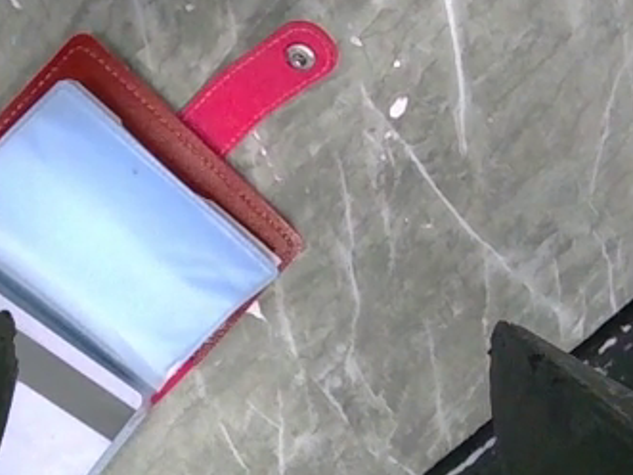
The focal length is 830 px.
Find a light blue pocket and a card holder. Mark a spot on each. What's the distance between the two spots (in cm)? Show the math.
Light blue pocket: at (73, 213), depth ≈ 25.5 cm
Card holder: at (134, 156), depth ≈ 25.1 cm
Offset across the image ≈ 2.6 cm
Depth offset = 25.5 - 25.1 = 0.4 cm
Distance = sqrt(offset across the image^2 + depth offset^2) = sqrt(2.6^2 + 0.4^2) = 2.6 cm
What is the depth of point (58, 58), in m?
0.249
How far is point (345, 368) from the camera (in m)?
0.317
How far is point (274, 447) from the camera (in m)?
0.316
